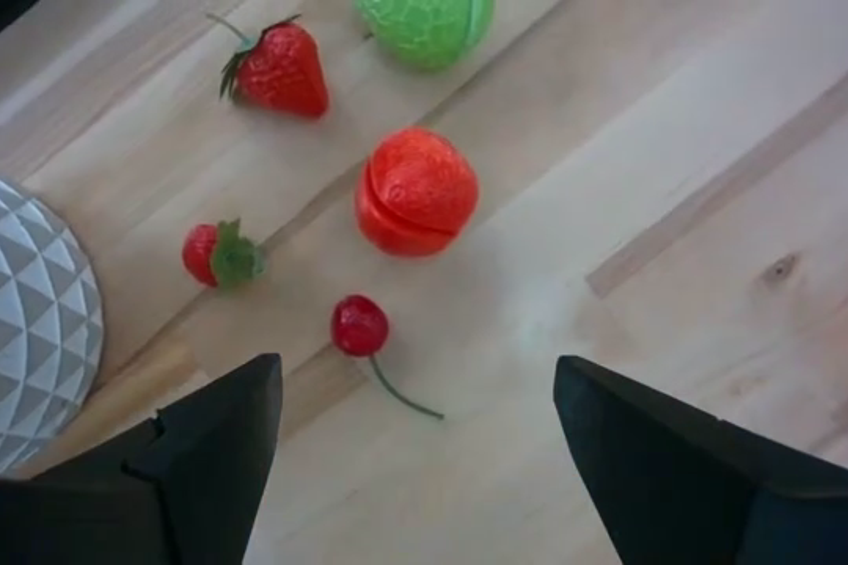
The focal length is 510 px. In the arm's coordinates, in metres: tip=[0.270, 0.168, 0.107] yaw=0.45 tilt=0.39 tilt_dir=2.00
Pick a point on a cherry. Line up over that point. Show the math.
Cherry: pixel (358, 324)
Spot straight below the gripper: (398, 344)
Gap right in the image ≈ -0.016 m
Gap up in the image ≈ 0.009 m
Image right, in the arm's axes = (cos(yaw), sin(yaw)) = (cos(0.45), sin(0.45)) = (0.900, 0.435)
Image up, in the arm's axes = (-sin(yaw), cos(yaw)) = (-0.435, 0.900)
Move = gap right × image right + gap up × image up = -0.016 × (0.900, 0.435) + 0.009 × (-0.435, 0.900) = (-0.018, 0.001) m
New position = tip + move = (0.270, 0.168) + (-0.018, 0.001) = (0.252, 0.169) m
Length of the move = √((-0.018)² + 0.001²) = 0.018 m
Lined up before moving (within 0.02 m)? 0.018 < 0.02, so yes
